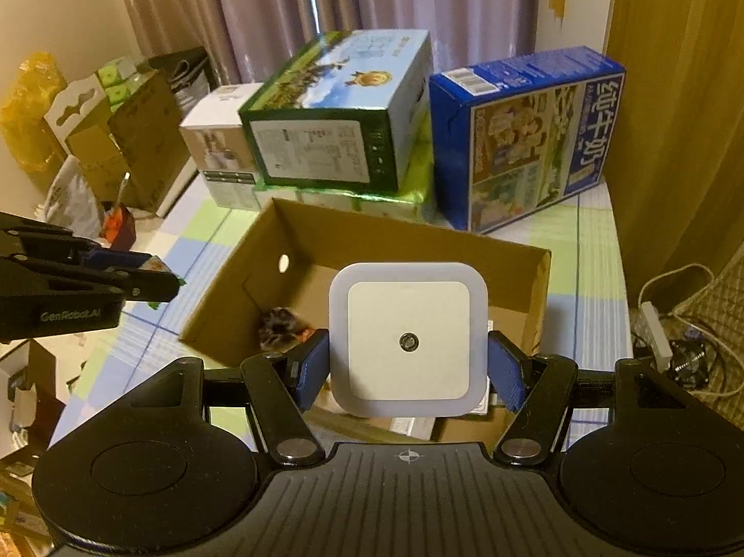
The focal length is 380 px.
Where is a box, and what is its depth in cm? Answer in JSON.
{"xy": [521, 129], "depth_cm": 43.7}
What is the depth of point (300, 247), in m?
0.514
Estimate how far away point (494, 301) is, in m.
0.465
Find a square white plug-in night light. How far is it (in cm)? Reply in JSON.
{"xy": [408, 325], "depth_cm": 13.4}
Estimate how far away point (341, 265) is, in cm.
51.6
